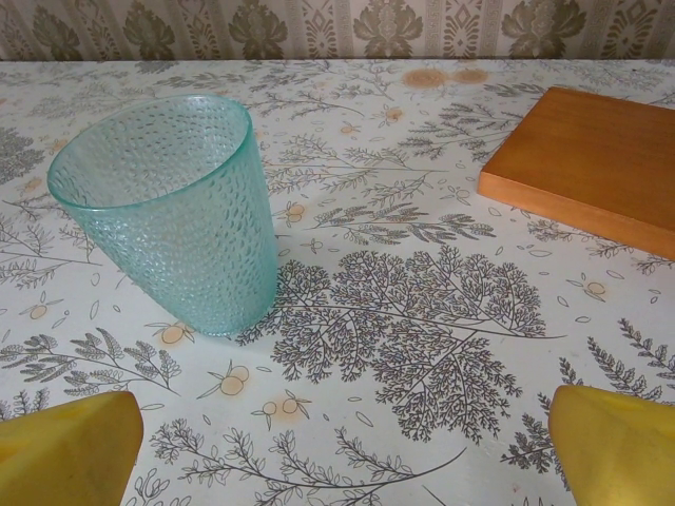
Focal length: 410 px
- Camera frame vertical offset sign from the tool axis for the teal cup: Up.
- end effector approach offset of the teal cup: 2 in.
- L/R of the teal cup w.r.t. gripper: Left.
